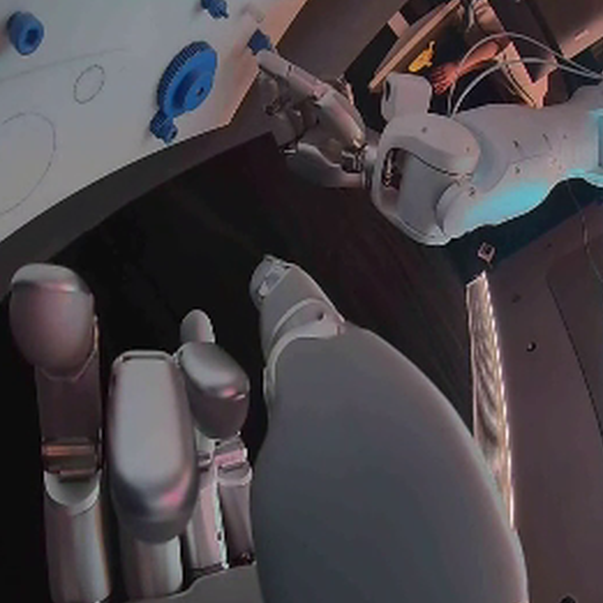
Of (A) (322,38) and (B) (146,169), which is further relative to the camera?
(A) (322,38)

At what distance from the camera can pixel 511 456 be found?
1318 mm

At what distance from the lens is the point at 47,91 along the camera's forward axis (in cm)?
13.0

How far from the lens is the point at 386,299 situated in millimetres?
1607

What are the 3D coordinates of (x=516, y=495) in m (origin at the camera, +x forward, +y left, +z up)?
(1.160, -1.054, -0.685)

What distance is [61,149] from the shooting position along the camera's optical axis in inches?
6.73

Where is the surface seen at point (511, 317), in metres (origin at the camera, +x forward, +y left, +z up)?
(1.972, -1.512, -0.030)

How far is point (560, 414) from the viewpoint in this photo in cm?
124.3

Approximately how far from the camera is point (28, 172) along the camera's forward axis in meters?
0.153

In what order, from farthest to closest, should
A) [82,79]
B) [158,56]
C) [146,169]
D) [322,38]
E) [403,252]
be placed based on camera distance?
[403,252] > [322,38] > [146,169] > [158,56] > [82,79]

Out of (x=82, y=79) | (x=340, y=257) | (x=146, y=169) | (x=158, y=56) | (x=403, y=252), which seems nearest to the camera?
(x=82, y=79)

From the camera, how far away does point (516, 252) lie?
92.74 inches

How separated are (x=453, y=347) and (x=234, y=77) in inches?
79.42

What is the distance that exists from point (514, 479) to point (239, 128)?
164.4cm

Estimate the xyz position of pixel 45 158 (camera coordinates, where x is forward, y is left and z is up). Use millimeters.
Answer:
(161, 167, 86)

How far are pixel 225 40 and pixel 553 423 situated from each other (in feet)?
5.914

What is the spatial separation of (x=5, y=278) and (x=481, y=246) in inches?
111.91

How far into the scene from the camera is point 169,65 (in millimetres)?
216

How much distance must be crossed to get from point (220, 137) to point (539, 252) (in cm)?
267.8

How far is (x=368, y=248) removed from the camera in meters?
1.643

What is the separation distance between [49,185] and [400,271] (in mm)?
1798

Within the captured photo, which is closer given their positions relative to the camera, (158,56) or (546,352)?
(158,56)

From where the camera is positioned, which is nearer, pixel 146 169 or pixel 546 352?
pixel 146 169
